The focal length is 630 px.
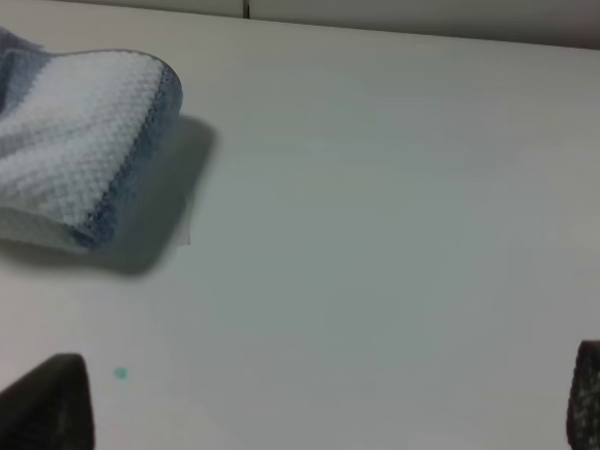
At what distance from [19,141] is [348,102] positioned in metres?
0.29

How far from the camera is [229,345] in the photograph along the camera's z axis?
416 mm

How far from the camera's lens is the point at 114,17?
2.175 feet

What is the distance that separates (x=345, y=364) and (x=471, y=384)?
0.08 meters

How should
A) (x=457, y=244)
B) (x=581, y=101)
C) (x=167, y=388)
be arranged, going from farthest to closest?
(x=581, y=101), (x=457, y=244), (x=167, y=388)

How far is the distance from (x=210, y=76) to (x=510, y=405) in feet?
1.30

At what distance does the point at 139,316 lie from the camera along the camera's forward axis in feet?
1.39

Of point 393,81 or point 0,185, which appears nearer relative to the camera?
point 0,185

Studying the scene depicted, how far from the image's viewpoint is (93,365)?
39.7 centimetres

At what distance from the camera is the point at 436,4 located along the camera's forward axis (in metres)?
0.66

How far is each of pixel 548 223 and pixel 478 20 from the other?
0.899 feet

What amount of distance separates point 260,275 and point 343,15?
13.60 inches

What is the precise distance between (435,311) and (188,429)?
0.18 m

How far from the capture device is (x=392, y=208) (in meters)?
0.51

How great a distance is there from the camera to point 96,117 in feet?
1.48

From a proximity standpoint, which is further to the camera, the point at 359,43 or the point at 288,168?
the point at 359,43

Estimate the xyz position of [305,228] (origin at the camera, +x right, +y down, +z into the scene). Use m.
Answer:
(0.004, 0.002, 0.486)

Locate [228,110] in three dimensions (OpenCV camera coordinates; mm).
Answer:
(-65, -104, 575)

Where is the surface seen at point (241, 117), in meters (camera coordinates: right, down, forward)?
(-0.053, -0.097, 0.569)

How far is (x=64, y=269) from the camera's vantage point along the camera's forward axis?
0.44 metres

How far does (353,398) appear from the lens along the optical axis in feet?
1.29

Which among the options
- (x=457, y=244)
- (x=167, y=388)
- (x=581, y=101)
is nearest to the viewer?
(x=167, y=388)
